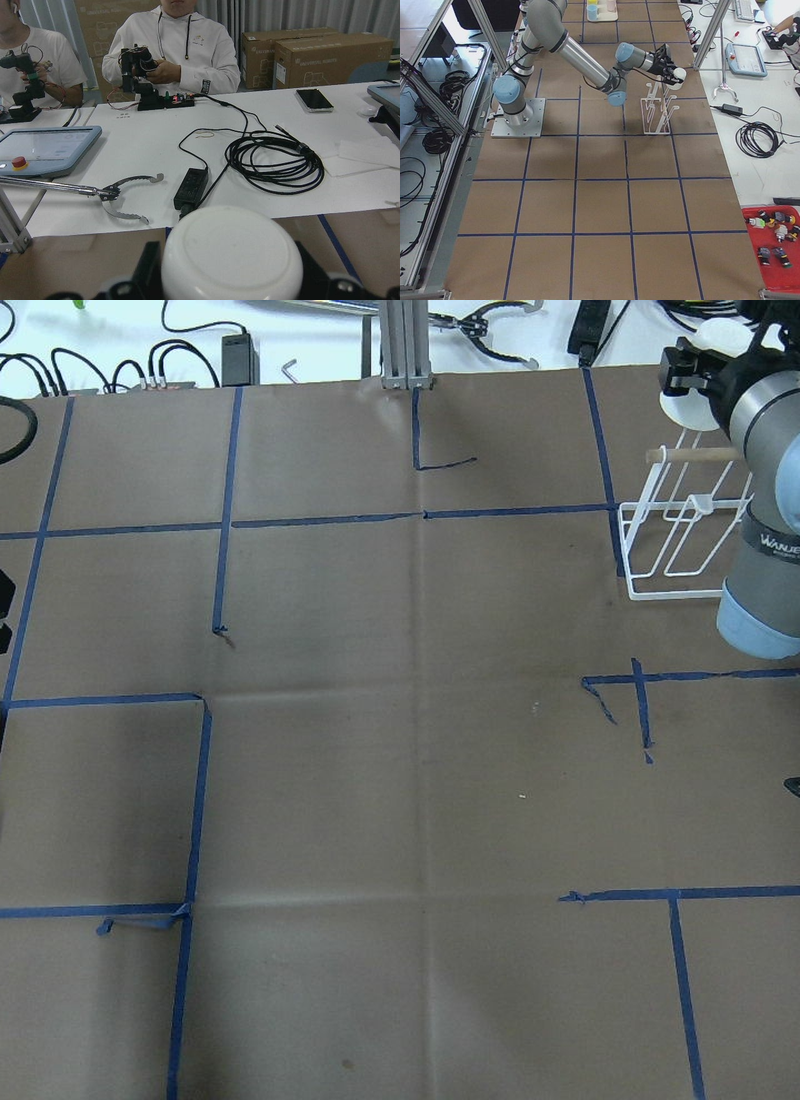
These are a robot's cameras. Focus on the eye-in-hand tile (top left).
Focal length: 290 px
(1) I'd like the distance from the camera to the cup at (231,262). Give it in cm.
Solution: Somewhere near 11.8 cm.
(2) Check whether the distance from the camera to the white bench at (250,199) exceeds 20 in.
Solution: Yep.
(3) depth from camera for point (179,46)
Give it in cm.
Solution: Around 125.6 cm.
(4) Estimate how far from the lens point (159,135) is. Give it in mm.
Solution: Roughly 841 mm.
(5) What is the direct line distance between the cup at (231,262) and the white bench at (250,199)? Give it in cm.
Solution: Straight line: 49.6 cm.
